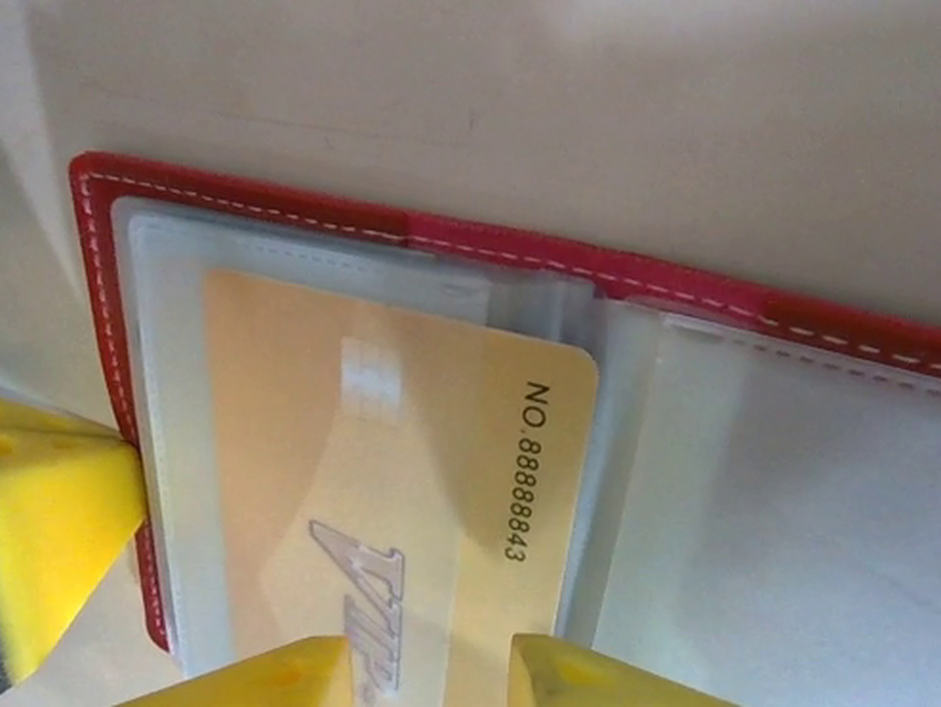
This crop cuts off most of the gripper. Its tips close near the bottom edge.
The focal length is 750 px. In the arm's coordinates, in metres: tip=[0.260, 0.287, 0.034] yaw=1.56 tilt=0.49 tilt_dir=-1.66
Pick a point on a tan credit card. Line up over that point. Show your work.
Tan credit card: pixel (387, 521)
Going straight down, the gripper lands at: (466, 625)
Gap right in the image ≈ -0.012 m
Gap up in the image ≈ 0.013 m
Image right, in the arm's axes = (cos(yaw), sin(yaw)) = (cos(1.56), sin(1.56)) = (0.011, 1.000)
Image up, in the arm's axes = (-sin(yaw), cos(yaw)) = (-1.000, 0.011)
Move = gap right × image right + gap up × image up = -0.012 × (0.011, 1.000) + 0.013 × (-1.000, 0.011) = (-0.013, -0.012) m
Goal = tip + move = (0.260, 0.287) + (-0.013, -0.012) = (0.247, 0.275) m
Length of the move = √((-0.013)² + (-0.012)²) = 0.018 m
Already lined up (within 0.02 m)? 0.018 < 0.02, so yes
